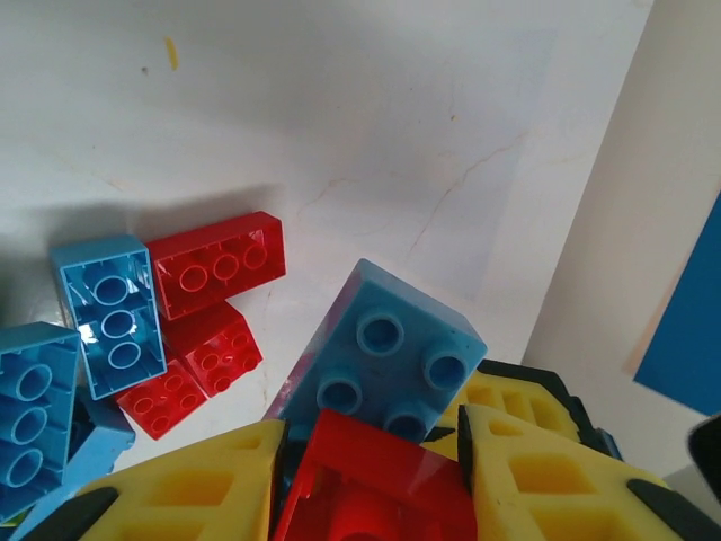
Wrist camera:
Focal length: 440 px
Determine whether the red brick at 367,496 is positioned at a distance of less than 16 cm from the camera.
yes

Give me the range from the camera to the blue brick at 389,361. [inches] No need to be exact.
around 4 in

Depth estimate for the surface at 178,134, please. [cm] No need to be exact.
around 19 cm

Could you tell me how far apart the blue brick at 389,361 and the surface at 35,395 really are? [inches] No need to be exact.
around 5 in

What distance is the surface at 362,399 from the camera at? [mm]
around 89 mm

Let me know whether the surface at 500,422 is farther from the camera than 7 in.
no

